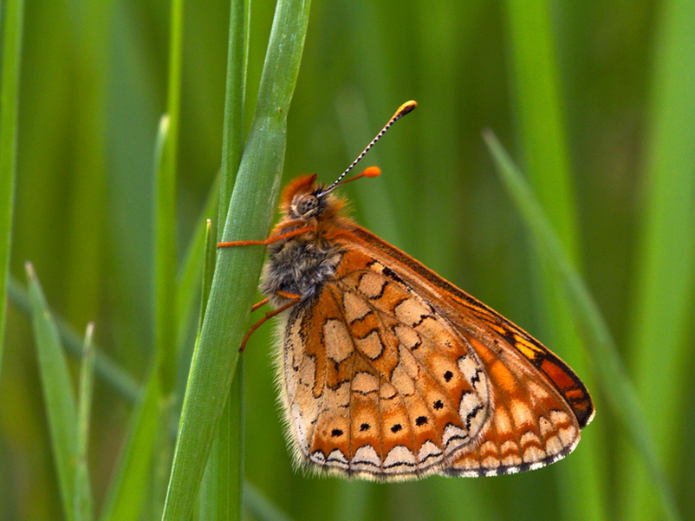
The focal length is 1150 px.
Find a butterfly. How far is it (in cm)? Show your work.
Pixel: (402, 356)
Edge pixels: (225, 242), (542, 465)
Apparent size = √((542 − 225)² + (465 − 242)²) = 388 px
True size ≈ 2.6 cm
Distance = focal length × true size ÷ apparent size = 1150 × 2.6 ÷ 388 = 7.7 cm
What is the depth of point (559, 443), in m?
0.073
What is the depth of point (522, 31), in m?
0.076
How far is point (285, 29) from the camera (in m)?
0.053
